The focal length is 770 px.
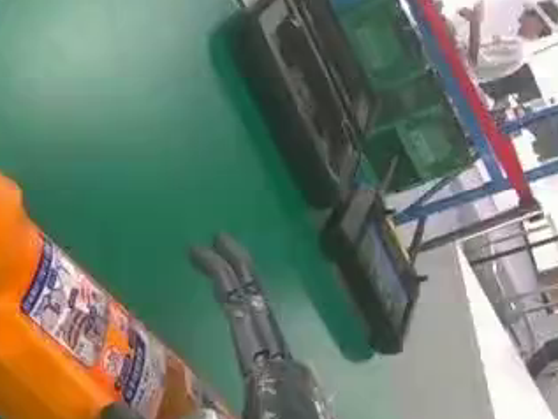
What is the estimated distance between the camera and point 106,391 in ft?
1.120

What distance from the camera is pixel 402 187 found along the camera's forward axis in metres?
3.019

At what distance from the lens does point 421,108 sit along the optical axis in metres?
2.782

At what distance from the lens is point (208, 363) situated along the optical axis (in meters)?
0.588

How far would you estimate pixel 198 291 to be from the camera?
0.608 m

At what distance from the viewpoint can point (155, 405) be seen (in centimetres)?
37.2
